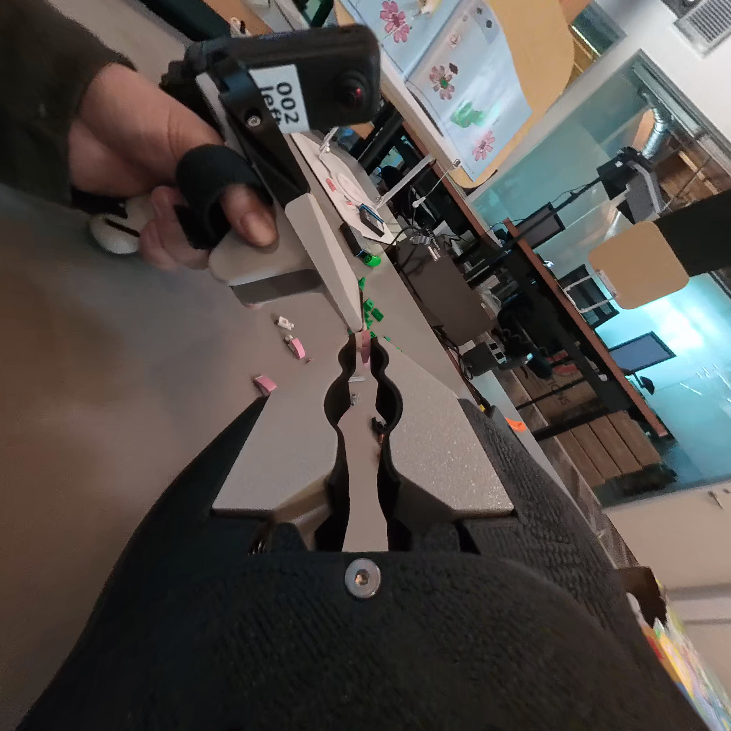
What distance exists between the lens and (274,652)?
43mm

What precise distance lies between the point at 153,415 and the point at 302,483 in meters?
0.132

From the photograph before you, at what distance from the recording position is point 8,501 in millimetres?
112

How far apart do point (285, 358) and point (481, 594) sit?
0.718 ft

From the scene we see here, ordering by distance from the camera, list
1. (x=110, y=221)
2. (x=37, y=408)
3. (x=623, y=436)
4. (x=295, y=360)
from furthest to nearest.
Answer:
(x=623, y=436) > (x=295, y=360) > (x=110, y=221) > (x=37, y=408)

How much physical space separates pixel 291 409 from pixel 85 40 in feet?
0.603

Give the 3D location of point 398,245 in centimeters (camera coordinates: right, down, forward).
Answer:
(6.9, -25.0, 63.9)

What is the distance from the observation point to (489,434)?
0.270 ft

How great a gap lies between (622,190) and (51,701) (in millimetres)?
2001

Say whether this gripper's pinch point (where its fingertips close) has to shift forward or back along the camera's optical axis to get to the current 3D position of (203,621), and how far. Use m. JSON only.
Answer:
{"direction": "back", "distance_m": 0.108}

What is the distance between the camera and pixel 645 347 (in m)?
1.993

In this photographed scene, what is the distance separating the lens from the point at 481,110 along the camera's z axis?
1.550ft

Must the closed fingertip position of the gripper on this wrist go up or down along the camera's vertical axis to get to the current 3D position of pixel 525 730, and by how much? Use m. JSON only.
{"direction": "down", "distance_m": 0.057}

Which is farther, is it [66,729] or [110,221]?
[110,221]

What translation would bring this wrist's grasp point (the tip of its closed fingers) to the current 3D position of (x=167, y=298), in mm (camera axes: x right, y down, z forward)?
(-129, -30, 47)

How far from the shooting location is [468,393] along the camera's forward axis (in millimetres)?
484

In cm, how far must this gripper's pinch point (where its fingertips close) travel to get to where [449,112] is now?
49.0

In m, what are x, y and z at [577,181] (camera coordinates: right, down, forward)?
(2.250, -1.959, 3.257)

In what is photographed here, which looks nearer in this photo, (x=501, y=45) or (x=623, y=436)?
(x=501, y=45)

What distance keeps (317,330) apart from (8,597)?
0.768ft

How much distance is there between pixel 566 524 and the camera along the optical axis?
6.1 centimetres

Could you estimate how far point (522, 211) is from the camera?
3.607 m

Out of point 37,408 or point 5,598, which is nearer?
point 5,598

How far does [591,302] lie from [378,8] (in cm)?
233.7

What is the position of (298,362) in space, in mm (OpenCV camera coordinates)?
(-56, -3, 255)

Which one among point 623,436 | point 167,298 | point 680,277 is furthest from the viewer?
point 623,436

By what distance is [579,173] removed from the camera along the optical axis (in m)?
3.228
